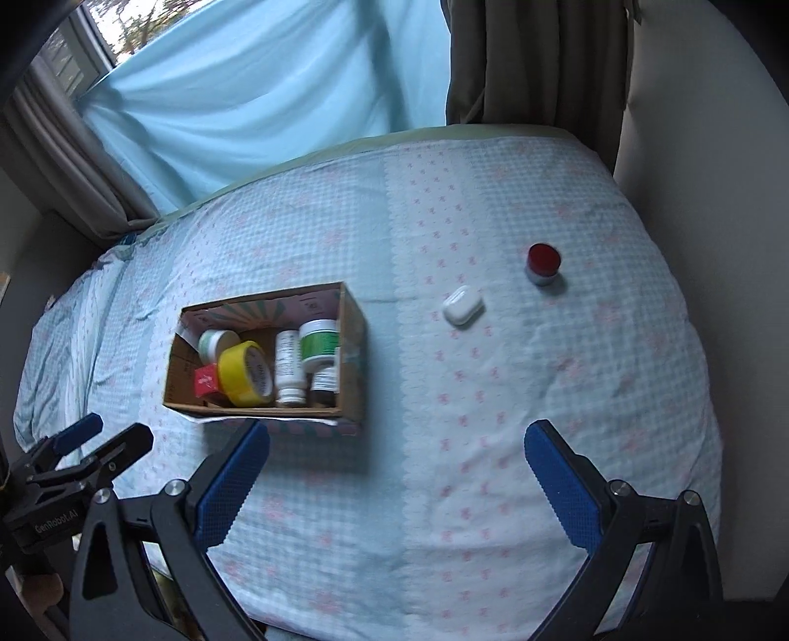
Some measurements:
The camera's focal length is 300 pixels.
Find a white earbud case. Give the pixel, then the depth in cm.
(462,304), 41.7 cm
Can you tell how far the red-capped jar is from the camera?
39.1 cm or so.
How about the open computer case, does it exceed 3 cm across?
No open computer case in view, so I can't say.
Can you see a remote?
no
